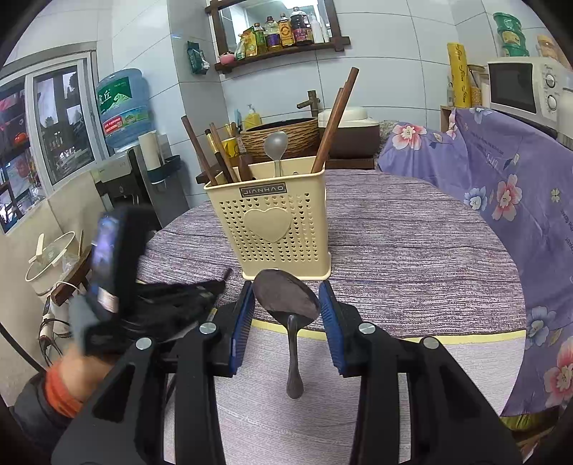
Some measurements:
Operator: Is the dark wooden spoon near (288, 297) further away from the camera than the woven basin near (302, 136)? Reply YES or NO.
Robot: NO
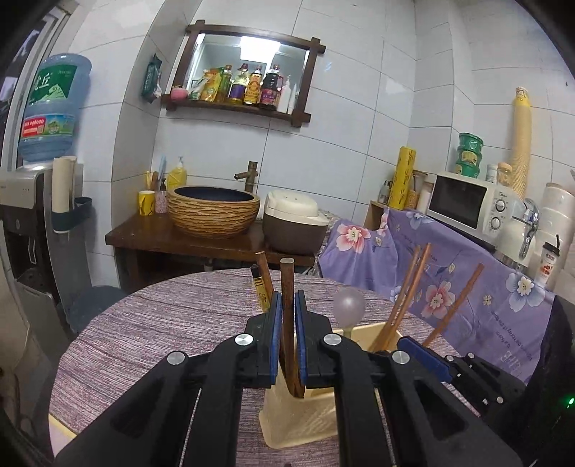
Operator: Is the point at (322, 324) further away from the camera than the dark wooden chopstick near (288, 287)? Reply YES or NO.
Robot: NO
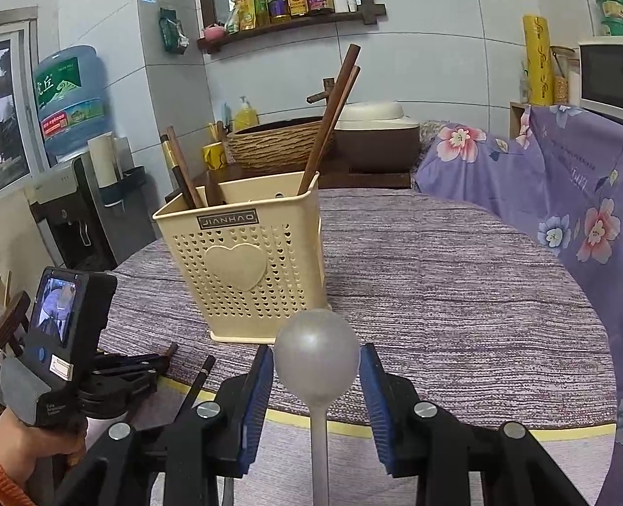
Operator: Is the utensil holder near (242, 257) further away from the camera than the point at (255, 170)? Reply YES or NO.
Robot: NO
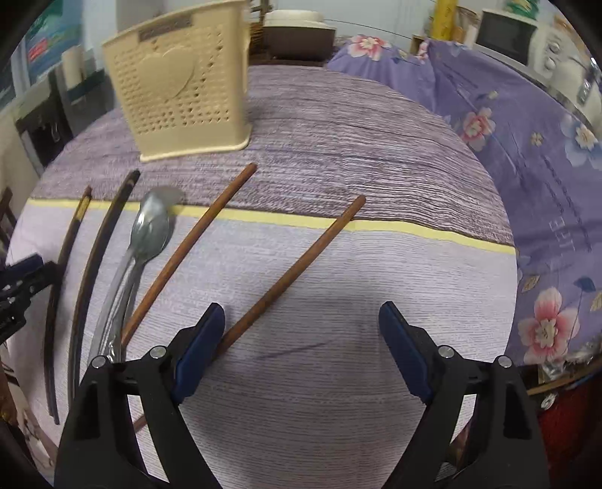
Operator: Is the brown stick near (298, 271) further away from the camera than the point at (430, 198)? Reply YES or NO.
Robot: NO
